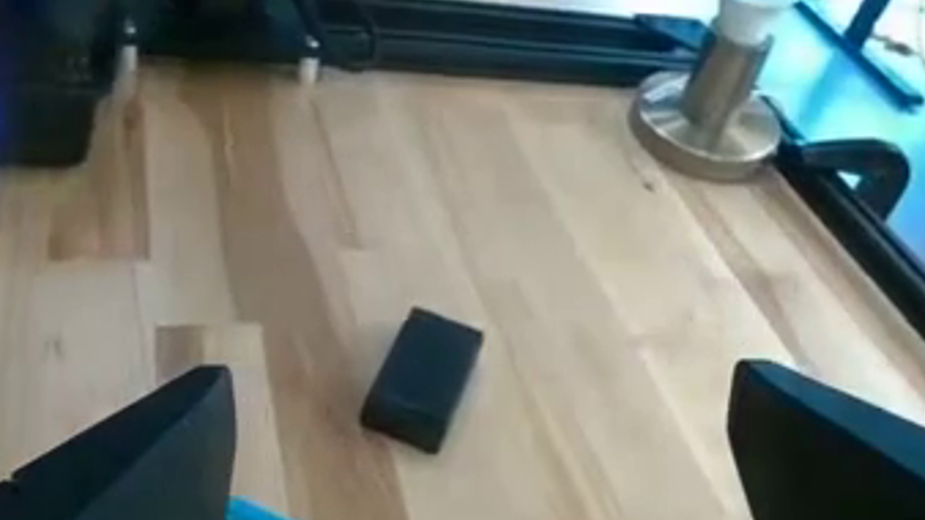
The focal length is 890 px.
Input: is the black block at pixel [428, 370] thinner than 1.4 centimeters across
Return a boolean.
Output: False
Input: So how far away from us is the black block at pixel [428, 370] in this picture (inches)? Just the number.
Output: 14.5
